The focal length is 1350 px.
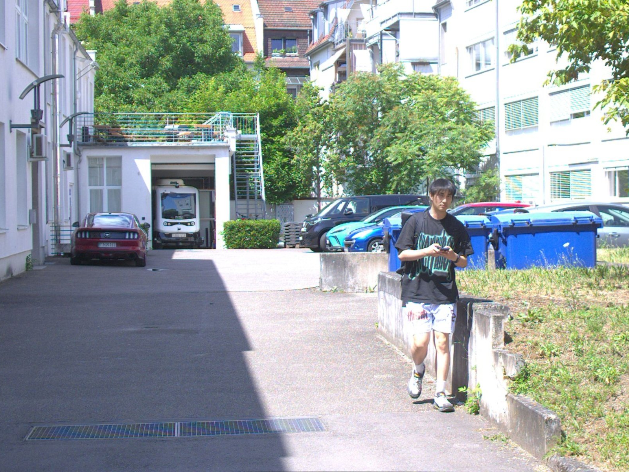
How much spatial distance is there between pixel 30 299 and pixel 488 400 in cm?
1355

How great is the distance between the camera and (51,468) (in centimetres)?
846

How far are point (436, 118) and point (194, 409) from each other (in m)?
47.3

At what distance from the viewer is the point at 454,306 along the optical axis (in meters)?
10.3

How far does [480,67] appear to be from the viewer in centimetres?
6321

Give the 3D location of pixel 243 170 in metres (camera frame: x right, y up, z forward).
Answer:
(-3.00, 2.76, 57.04)

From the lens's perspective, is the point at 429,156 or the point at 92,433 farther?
the point at 429,156

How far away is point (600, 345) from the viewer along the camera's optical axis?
9.37 metres

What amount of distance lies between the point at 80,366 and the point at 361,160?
146 ft

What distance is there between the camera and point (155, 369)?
13.1 meters

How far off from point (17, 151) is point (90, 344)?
40.8ft

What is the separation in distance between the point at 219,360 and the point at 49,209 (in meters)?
21.1

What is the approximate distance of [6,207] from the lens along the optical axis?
2724 centimetres

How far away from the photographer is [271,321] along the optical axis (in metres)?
18.3

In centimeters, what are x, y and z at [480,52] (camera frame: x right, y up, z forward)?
(779, 859, 6317)

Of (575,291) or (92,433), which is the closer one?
(92,433)

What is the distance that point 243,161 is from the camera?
57.0 m

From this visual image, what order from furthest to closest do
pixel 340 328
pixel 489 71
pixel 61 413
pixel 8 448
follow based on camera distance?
pixel 489 71, pixel 340 328, pixel 61 413, pixel 8 448

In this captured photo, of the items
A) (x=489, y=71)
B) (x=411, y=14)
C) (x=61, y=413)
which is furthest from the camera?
(x=411, y=14)

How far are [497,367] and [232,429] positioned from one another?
1.96 meters

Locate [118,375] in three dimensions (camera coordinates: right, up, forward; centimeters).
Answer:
(-185, -131, 1273)

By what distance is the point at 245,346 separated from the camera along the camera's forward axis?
14.9 m

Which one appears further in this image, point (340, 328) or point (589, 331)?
point (340, 328)
